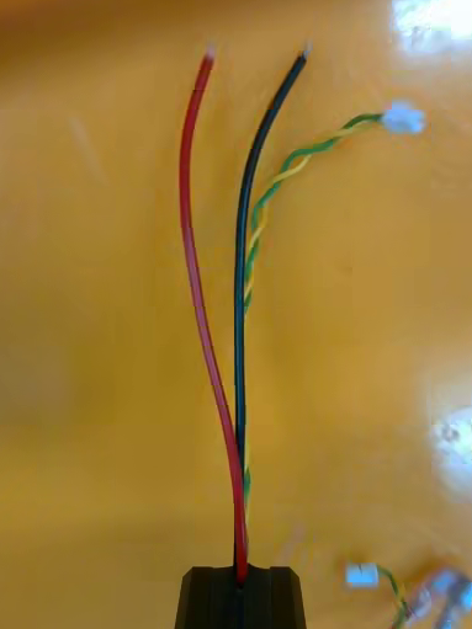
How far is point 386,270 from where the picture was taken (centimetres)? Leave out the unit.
10.5
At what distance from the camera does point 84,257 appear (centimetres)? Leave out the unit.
10.0
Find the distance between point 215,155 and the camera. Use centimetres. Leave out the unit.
9.5
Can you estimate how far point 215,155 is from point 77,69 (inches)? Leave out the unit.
1.1
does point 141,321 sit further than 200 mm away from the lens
Nope.
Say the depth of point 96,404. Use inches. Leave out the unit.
4.4
